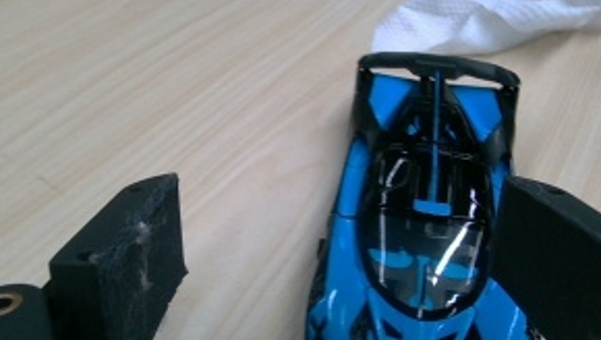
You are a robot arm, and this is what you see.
By how much does the camera's distance to point <440, 162> exceed its distance to point <560, 227>, in cm? Just the number. Answer: 8.3
So is point <222, 67> further from the camera than 55cm, would you say? Answer: no
Along the viewing direction, how far away is point <226, 75>, in cm? Just the number. Answer: 24.6
How far away from the viewer does point <423, 309> sit, in cm? Just the number. Answer: 13.1
